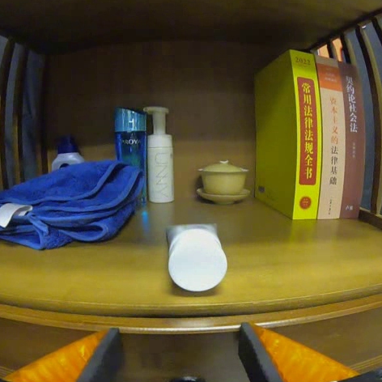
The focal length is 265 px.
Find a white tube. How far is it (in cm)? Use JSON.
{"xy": [196, 255], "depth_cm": 17.5}
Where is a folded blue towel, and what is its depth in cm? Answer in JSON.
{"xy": [65, 203], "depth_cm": 26.8}
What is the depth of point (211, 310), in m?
0.168
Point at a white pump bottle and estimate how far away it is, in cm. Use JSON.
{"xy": [159, 157], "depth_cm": 45.4}
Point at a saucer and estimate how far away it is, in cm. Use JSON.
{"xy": [222, 200], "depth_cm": 44.3}
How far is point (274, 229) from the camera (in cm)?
31.4
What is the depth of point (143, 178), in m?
0.373
